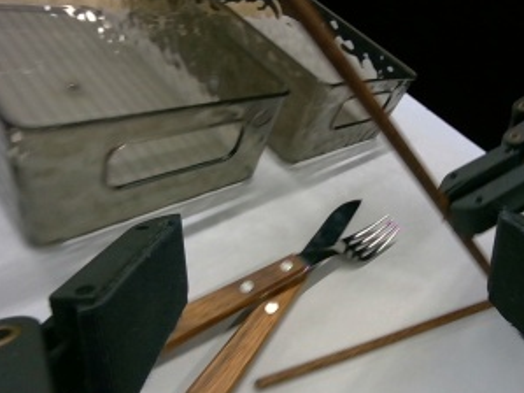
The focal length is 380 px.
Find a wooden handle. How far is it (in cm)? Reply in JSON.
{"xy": [209, 392], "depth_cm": 16.4}
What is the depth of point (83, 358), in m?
0.062
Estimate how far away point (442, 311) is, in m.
0.267
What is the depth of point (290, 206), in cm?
28.3
